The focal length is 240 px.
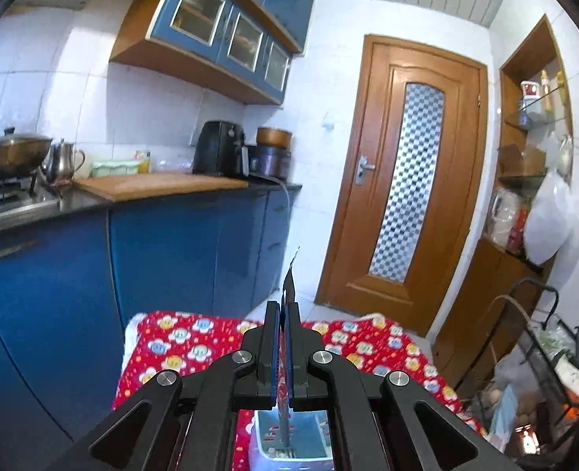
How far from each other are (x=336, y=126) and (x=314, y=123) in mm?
145

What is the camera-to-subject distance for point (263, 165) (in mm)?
1371

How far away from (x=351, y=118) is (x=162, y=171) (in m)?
1.131

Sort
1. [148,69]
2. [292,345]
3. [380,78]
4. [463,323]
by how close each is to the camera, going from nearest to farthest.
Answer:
[292,345]
[148,69]
[463,323]
[380,78]

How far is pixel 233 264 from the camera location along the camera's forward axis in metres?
1.104

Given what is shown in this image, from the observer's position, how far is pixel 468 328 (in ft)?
3.056

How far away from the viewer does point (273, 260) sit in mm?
1563

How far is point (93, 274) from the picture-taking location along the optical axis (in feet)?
1.481

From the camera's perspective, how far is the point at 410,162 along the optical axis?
129.9 cm

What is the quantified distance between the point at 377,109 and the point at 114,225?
4.830ft

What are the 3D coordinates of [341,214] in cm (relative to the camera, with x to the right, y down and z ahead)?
(32.7, -13.7, 151.8)

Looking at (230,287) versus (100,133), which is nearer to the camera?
(100,133)

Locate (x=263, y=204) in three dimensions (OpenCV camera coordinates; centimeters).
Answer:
(-13.1, -15.5, 122.5)

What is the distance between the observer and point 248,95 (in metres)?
1.321

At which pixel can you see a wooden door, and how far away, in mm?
(401, 180), 1345 mm

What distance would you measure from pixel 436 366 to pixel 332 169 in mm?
1384

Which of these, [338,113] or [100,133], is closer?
[100,133]

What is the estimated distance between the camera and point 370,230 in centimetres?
147.0
